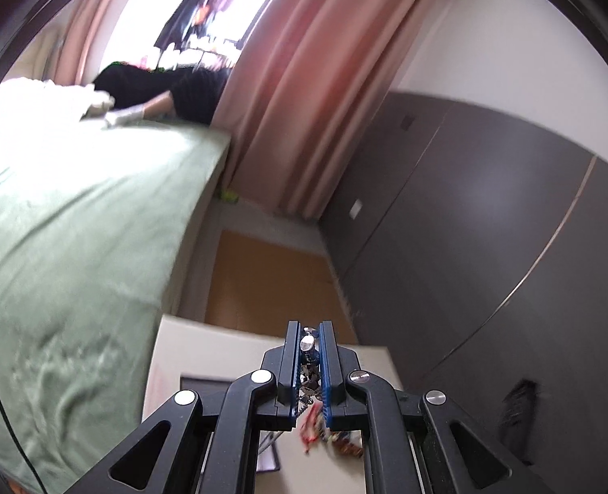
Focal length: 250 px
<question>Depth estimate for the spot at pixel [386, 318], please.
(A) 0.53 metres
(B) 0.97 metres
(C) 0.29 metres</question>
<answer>B</answer>
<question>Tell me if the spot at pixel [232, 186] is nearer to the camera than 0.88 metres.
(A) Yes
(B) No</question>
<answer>B</answer>
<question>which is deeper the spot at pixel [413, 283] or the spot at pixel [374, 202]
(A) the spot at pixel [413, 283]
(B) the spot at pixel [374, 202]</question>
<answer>B</answer>
